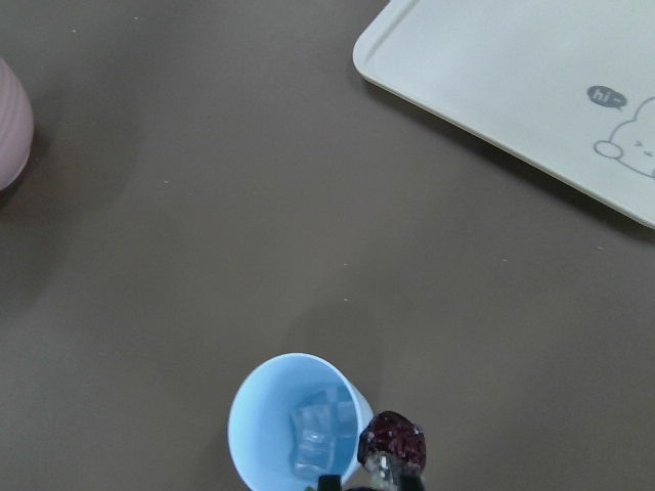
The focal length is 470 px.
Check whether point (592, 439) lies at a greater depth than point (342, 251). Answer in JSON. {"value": false}
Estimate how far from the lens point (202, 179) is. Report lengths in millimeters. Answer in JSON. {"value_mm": 441}
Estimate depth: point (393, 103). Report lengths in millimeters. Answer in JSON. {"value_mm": 407}
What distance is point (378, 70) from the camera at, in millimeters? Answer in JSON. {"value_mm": 421}
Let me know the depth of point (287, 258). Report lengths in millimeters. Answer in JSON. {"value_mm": 385}
